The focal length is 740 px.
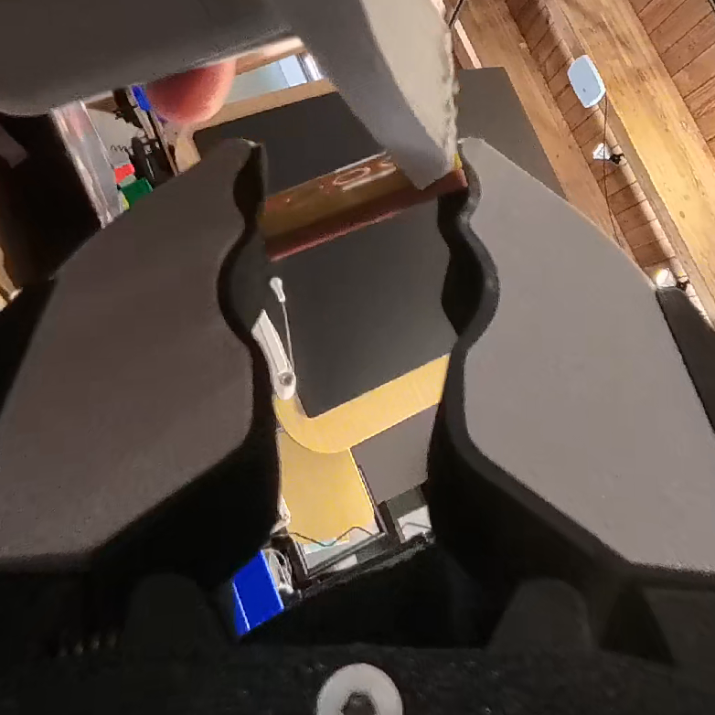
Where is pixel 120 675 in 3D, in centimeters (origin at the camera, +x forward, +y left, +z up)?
(5.7, 1.6, -2.1)

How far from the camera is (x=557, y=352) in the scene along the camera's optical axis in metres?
0.086

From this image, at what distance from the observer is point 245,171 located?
0.113 metres

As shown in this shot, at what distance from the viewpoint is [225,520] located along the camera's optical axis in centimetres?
7.6

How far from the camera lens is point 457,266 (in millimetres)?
104

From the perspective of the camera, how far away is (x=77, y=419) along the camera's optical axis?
0.078m

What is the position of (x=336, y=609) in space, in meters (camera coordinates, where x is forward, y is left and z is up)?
(0.123, 0.003, -0.036)

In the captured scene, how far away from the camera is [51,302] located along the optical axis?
0.090 m

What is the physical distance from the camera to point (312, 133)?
2.312ft

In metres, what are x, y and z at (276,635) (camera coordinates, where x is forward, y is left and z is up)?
(0.130, 0.013, -0.042)

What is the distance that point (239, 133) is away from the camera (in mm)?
678

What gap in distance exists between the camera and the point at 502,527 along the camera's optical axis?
75mm
